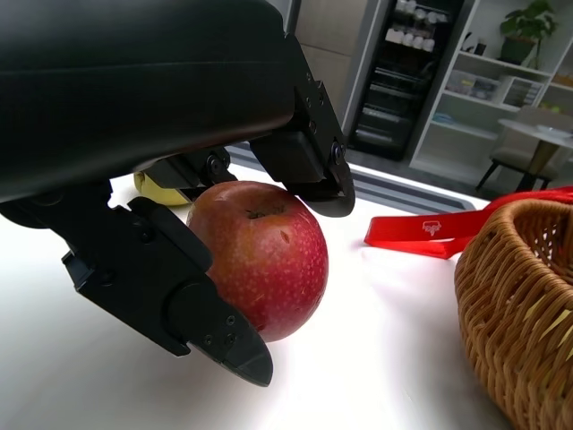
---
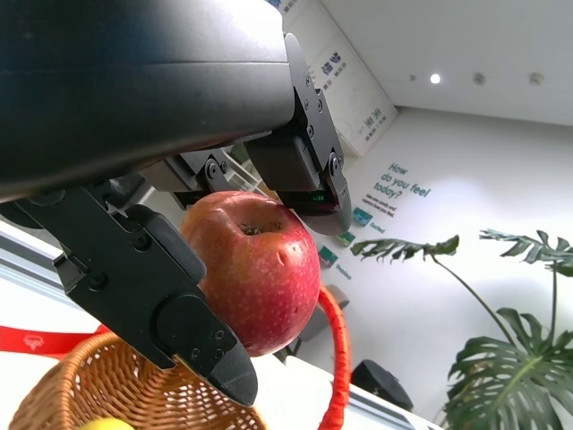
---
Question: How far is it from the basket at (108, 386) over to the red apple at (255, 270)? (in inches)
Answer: around 8.4 in

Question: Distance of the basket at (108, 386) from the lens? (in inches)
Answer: around 10.3 in

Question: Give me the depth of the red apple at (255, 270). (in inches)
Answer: around 4.9 in

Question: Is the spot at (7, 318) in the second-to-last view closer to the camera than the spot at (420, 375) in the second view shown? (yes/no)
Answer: yes

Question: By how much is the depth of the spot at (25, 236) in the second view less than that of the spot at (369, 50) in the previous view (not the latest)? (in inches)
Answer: 112.8 in

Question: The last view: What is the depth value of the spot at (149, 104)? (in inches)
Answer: around 2.5 in

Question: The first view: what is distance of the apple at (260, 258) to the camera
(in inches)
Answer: around 4.9 in

